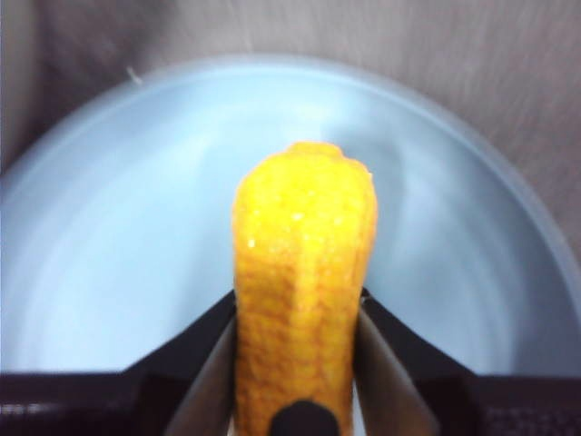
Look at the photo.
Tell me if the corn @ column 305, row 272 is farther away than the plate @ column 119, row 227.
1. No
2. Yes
1
